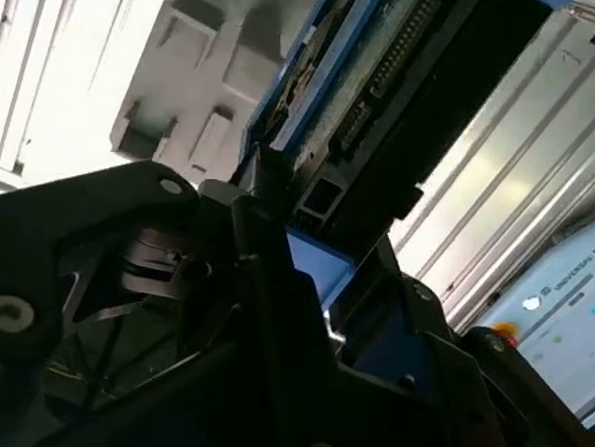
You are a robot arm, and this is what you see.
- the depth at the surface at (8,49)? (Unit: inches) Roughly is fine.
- Seen from the camera, the surface at (8,49) lies at a depth of 17in.
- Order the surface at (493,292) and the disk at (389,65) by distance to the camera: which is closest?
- Of the surface at (493,292) and the disk at (389,65), the shallower in depth is the disk at (389,65).
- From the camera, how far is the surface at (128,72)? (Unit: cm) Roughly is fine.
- In this image, the depth of the surface at (128,72) is roughly 44cm.
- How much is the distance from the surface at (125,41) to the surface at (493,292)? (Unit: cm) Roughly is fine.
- The straight-line distance between the surface at (125,41) and the surface at (493,292) is 43cm.
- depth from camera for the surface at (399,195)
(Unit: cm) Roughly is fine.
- The surface at (399,195) is at a depth of 12cm.
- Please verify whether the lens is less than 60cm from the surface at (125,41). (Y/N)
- Y
